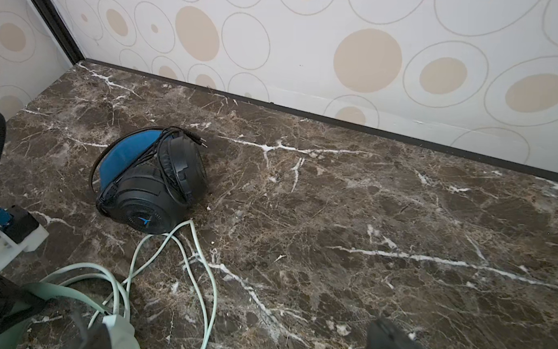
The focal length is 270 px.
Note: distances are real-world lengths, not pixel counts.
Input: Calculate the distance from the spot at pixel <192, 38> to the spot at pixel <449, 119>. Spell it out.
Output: Fifty centimetres.
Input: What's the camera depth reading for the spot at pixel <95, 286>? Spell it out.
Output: Thirty-six centimetres.
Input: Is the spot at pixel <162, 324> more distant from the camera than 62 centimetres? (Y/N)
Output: N.
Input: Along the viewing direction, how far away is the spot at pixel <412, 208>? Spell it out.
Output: Forty-three centimetres.
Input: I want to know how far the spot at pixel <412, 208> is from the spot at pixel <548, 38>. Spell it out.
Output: Twenty-four centimetres.
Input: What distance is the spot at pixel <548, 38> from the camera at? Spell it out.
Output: Thirty-eight centimetres.
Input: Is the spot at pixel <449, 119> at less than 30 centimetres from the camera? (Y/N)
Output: N.
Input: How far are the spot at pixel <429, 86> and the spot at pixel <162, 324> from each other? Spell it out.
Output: Fifty-one centimetres.
